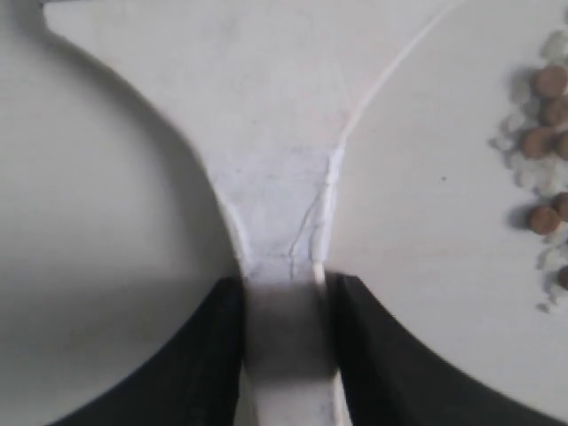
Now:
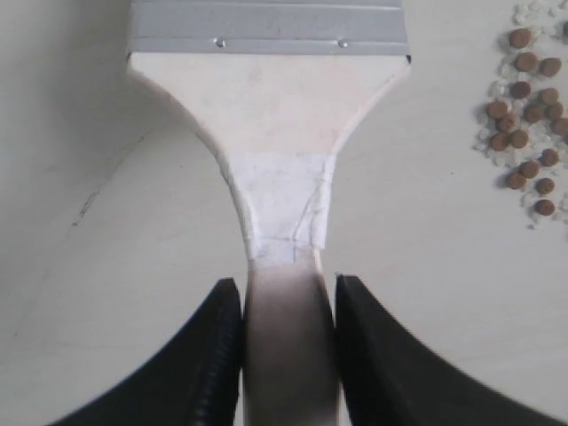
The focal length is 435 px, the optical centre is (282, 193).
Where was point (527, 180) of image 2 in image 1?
[561, 224]
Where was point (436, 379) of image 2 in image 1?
on the gripper
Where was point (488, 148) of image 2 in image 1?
[515, 150]
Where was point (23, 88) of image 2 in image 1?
out of view
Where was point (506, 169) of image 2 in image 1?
[532, 197]
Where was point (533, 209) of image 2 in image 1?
[556, 277]
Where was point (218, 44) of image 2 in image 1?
out of view
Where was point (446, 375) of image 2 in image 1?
on the gripper
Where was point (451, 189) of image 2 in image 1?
[435, 207]
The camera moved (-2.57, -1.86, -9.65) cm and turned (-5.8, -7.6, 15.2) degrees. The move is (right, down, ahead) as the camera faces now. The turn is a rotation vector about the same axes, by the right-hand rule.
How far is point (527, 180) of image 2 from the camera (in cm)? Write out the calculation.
Same point in image 1: (561, 224)
Lens distortion: small
Corrected for the turn = (561, 224) rotated by (5.8, 7.6, -15.2) degrees = (644, 91)
Shift in x = 644 - 527 = 117 px
Pixels from centre = 644 - 282 = 362 px
Depth = (focal length * move right - pixels from centre * move ahead) / shift = (435 * (-2.57) - 362 * (-9.65)) / 117 = (-1117.95 - (-3493.3)) / 117 = 2375.35 / 117 = 20.3 cm
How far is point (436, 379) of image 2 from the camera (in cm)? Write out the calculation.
Same point in image 1: it moves with the camera, so can't triangulate
Depth by eye: about 7.0 cm
